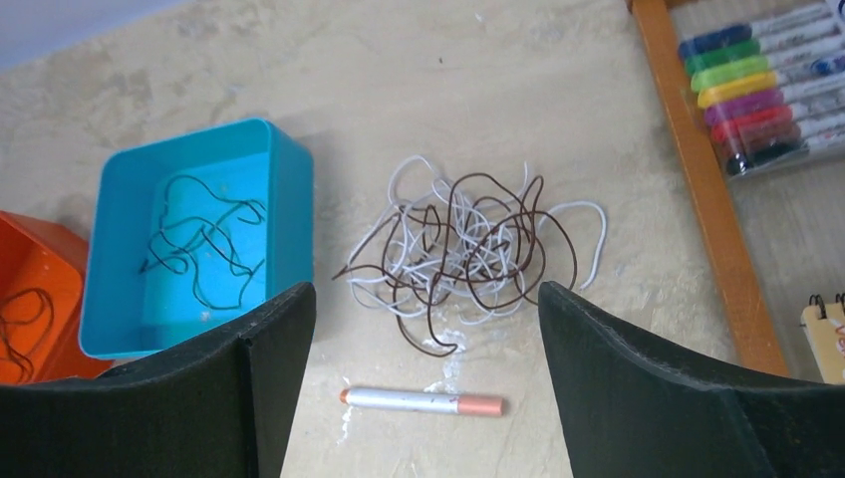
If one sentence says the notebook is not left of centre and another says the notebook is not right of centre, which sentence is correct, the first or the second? the first
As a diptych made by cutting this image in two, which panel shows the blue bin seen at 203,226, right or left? left
